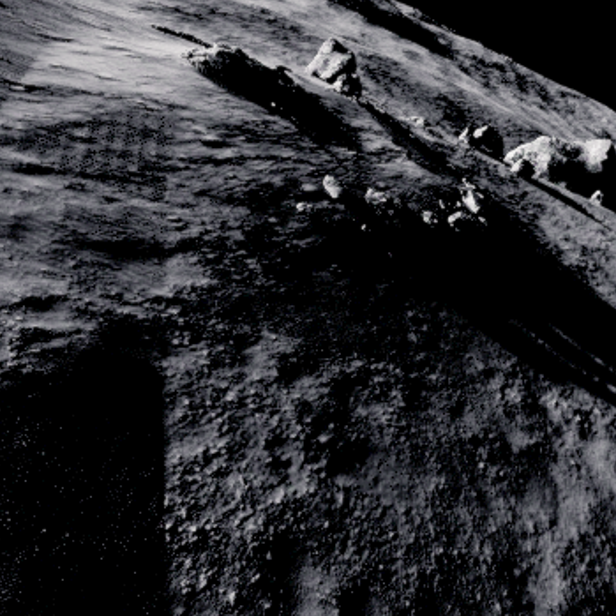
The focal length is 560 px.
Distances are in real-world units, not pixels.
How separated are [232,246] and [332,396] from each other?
4532 millimetres

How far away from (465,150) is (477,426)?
29.1 meters

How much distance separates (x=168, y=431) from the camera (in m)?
8.30

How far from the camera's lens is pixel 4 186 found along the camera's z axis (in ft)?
35.9

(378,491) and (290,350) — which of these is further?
(290,350)

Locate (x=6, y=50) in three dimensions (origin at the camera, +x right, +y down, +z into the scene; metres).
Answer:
(-8.23, -7.17, 15.76)

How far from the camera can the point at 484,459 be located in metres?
11.6

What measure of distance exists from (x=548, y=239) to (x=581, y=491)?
18.4 metres

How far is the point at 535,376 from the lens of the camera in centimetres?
1558

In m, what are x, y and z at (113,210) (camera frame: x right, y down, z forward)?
(-3.95, -2.10, 12.17)

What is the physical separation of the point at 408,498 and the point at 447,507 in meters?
0.83

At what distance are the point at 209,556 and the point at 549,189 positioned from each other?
1542 inches

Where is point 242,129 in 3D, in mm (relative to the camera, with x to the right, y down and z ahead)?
(-2092, -5870, 18155)

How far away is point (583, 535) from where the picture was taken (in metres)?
11.0

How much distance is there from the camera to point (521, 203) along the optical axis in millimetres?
31443

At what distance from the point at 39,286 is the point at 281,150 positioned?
10.7m

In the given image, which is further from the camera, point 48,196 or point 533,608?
point 48,196

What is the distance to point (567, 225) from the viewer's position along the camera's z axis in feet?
106

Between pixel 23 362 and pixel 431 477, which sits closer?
pixel 23 362

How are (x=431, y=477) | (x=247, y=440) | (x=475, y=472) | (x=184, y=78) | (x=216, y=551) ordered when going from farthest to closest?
(x=184, y=78)
(x=475, y=472)
(x=431, y=477)
(x=247, y=440)
(x=216, y=551)

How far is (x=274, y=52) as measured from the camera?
65.3 meters

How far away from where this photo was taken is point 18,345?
7.85m

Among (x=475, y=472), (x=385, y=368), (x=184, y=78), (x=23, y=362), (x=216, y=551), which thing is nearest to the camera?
(x=216, y=551)
